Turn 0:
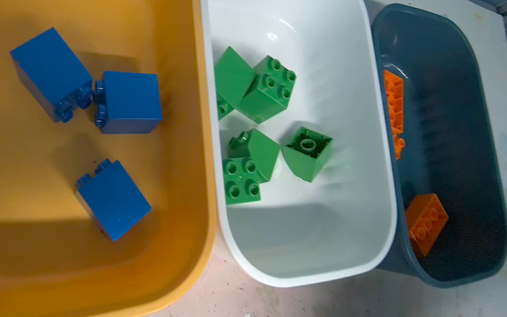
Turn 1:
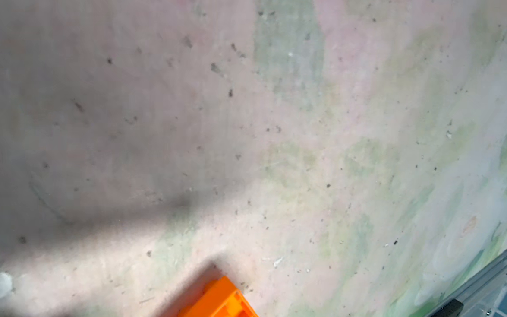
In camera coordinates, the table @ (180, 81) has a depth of 9.1 centimetres.
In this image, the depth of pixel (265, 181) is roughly 13.1 centimetres.
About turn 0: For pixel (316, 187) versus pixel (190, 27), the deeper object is pixel (316, 187).
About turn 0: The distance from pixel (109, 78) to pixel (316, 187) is 21.6 centimetres.
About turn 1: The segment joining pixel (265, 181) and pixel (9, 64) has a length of 10.0 centimetres.
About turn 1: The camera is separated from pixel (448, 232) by 31.6 centimetres.
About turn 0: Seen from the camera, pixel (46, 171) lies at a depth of 17.4 centimetres.
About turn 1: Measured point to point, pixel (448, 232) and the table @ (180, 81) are 31.0 centimetres apart.
